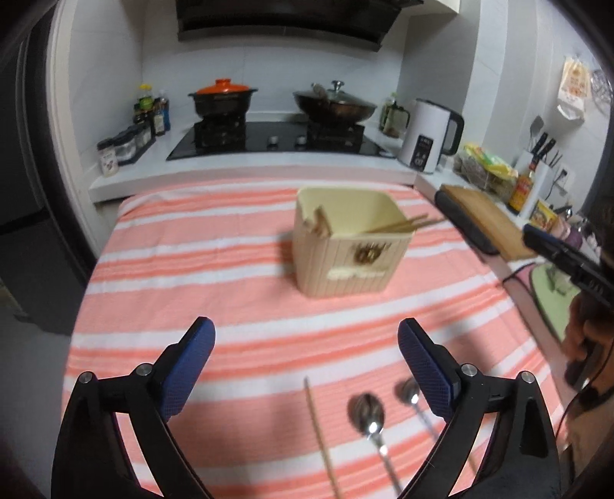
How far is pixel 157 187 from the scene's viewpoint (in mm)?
523

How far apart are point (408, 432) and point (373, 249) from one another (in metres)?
0.25

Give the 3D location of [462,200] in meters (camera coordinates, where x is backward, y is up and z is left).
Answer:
(-0.545, 0.151, -0.441)

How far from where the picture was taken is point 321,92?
52.2cm

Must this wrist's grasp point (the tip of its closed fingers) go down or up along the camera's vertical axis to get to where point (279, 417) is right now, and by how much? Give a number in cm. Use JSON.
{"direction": "down", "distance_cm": 15.6}

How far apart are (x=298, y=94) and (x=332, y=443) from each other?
3.073ft

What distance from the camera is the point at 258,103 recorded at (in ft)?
3.08

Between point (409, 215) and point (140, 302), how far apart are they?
2.047 feet

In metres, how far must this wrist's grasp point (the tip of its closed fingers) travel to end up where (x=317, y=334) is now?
0.20

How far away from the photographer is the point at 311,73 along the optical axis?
87.4cm

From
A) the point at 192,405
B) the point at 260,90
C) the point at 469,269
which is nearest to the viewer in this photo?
the point at 192,405

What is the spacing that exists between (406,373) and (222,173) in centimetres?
58.4

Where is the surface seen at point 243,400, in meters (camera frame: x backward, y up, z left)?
(-0.240, -0.175, 0.073)

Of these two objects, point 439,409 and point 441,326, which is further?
point 441,326

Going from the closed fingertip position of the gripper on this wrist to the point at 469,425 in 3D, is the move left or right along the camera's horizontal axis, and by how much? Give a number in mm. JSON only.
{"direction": "right", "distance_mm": 47}

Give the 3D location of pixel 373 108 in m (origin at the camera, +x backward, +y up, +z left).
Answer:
(-0.727, 0.537, -0.254)

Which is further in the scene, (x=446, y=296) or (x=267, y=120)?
(x=267, y=120)

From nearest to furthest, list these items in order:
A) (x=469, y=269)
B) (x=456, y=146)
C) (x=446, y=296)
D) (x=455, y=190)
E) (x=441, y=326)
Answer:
(x=441, y=326)
(x=446, y=296)
(x=469, y=269)
(x=455, y=190)
(x=456, y=146)

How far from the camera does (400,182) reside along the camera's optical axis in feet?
2.29

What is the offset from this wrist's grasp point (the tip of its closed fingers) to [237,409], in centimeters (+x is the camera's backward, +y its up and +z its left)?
(-9.8, -14.9, 8.0)

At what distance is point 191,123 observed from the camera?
910mm

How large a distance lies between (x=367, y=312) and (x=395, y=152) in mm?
711

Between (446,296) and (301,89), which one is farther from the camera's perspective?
(301,89)

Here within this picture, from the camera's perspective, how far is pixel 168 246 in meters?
0.41

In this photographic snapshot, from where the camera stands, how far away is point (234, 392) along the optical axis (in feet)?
0.80

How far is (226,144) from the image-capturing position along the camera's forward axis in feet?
2.21

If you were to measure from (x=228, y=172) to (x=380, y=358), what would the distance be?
0.53m
